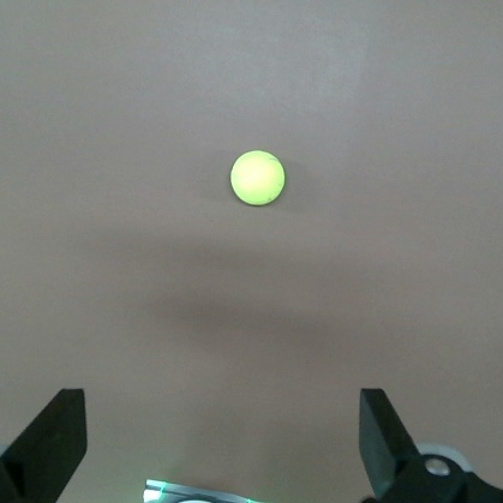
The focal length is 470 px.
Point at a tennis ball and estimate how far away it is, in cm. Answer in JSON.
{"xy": [258, 172], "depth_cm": 55.0}
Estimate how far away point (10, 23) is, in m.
0.574
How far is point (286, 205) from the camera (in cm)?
60.6
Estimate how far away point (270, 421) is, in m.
0.660
